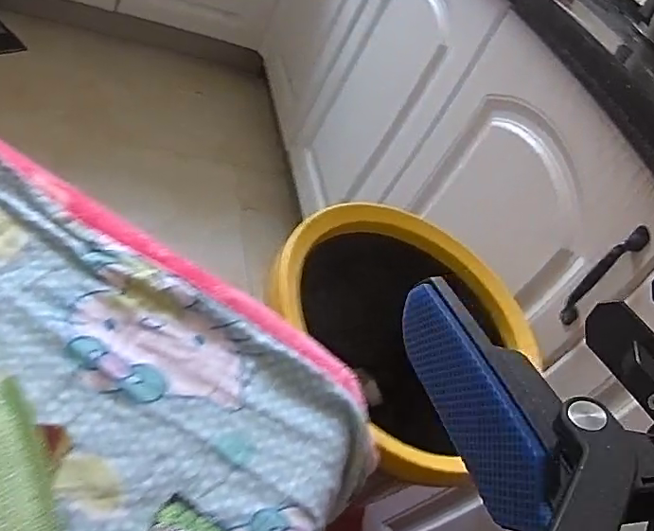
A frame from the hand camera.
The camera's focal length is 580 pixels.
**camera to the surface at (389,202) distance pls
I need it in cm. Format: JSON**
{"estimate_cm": 90.5}

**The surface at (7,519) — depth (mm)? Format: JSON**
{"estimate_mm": 153}

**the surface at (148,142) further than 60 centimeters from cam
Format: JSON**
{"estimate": true}

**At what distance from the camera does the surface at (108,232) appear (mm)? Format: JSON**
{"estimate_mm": 324}

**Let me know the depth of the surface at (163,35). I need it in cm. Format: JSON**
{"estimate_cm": 145.5}

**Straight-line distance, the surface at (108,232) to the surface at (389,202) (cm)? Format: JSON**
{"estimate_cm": 62.7}

